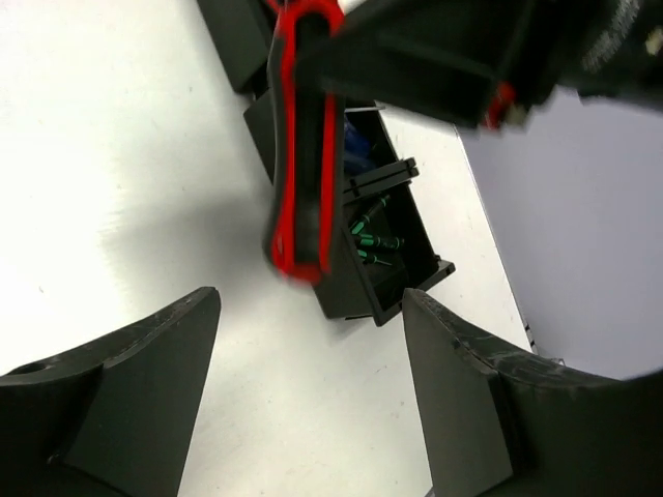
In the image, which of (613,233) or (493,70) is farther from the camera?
(613,233)

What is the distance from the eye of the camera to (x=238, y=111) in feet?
1.301

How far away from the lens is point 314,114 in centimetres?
17.6

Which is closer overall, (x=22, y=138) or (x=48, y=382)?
(x=48, y=382)

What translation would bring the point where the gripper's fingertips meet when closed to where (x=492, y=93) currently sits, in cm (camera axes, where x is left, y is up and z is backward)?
(-7.3, 8.0, -1.3)

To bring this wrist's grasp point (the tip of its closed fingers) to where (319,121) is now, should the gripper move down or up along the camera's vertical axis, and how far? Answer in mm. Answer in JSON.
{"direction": "up", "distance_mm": 74}

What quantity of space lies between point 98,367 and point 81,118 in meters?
0.294

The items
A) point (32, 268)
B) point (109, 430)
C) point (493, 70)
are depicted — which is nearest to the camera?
point (109, 430)

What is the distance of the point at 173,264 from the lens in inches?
12.89

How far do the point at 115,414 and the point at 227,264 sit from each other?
28.3cm

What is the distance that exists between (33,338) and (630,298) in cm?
76.5

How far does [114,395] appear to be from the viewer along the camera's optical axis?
0.079 metres

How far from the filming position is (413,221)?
482 mm

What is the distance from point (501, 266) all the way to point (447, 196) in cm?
16.8

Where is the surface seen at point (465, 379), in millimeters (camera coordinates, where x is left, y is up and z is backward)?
(-29, -26, -83)

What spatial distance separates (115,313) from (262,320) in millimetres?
124

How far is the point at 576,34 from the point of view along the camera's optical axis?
15.0 centimetres

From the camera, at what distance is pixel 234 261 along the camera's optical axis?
14.30 inches

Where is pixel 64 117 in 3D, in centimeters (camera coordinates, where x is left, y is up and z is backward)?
(19.1, 9.9, -29.6)

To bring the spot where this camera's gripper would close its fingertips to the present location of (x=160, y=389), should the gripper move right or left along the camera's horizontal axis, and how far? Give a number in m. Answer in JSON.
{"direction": "left", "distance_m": 0.035}

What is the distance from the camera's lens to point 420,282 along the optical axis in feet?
1.357

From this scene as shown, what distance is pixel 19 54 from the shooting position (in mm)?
285

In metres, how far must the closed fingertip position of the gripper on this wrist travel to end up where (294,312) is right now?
0.249

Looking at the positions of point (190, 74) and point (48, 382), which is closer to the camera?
point (48, 382)

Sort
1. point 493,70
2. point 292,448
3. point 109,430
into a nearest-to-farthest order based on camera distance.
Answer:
point 109,430 → point 493,70 → point 292,448

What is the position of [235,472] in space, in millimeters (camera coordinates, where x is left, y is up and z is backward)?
(71, -179, -327)

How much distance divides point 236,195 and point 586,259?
585mm
